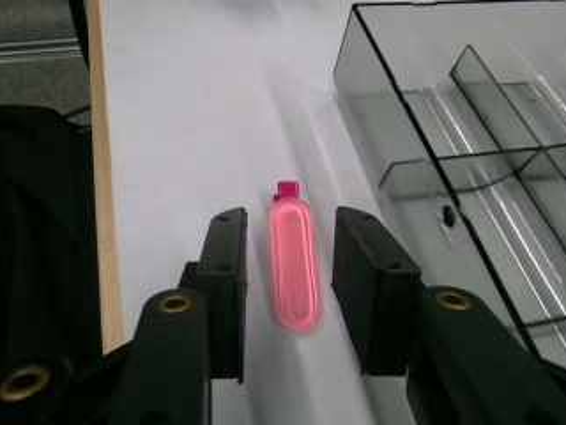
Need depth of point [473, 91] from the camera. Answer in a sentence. The z-distance from the camera to point [473, 91] is 18.3 centimeters.
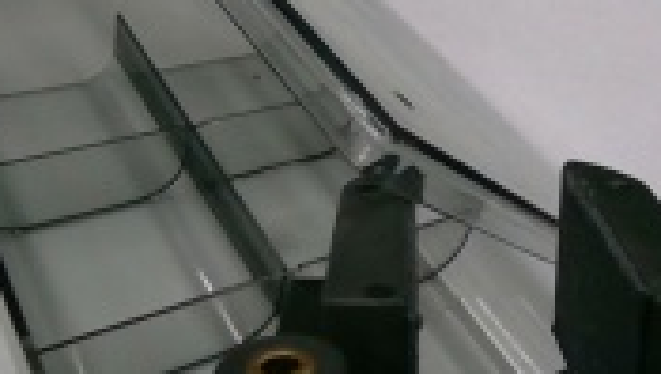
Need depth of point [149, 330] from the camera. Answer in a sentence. The z-distance from the camera to point [149, 330] is 21.3 centimeters.
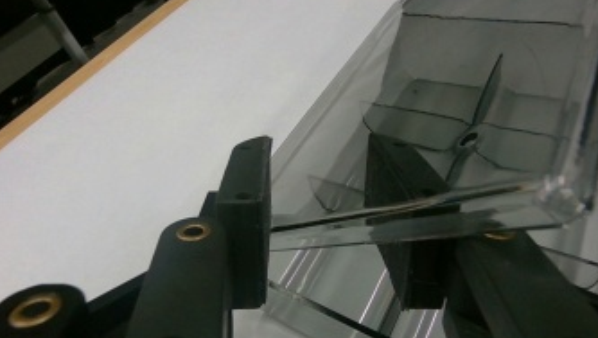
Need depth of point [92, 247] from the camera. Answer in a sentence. The z-distance from the camera to point [92, 247] is 22.9 centimeters.
